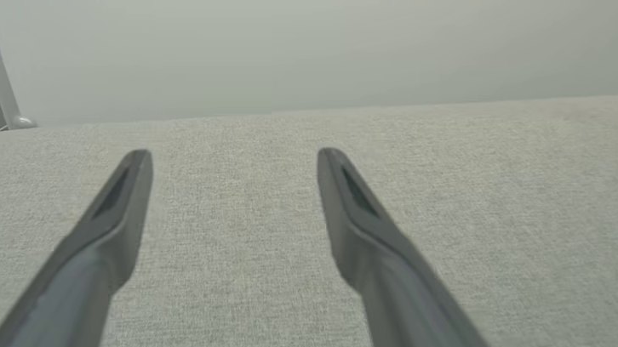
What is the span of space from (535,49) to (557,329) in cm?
58.5

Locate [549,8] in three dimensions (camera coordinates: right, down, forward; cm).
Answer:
(35.1, -24.5, 66.9)

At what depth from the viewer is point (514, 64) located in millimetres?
715

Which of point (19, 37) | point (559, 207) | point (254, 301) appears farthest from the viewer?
point (19, 37)

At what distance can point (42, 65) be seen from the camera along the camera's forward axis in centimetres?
56.5

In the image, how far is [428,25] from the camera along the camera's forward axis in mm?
646

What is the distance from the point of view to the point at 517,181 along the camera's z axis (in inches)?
13.26

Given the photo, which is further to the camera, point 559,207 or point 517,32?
point 517,32

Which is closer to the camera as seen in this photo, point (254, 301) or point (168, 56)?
point (254, 301)

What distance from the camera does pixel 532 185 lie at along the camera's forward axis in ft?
1.099

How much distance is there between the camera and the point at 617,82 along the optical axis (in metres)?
0.774

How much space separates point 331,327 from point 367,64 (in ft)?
1.684

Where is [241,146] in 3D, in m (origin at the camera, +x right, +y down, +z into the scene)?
(-0.058, -0.024, 0.360)

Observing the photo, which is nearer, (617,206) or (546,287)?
(546,287)

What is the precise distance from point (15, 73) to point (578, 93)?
92.2 centimetres

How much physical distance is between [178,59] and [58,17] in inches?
7.35

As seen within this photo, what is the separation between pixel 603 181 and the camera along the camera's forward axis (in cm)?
34.7

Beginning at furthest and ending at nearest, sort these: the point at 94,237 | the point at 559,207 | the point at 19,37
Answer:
1. the point at 19,37
2. the point at 559,207
3. the point at 94,237

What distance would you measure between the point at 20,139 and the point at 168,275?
255 mm

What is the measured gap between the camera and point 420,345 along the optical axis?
0.068 meters

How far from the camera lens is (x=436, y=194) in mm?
317

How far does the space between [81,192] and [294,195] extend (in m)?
0.161

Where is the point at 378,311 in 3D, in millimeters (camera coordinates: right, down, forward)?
(12, 24, 80)
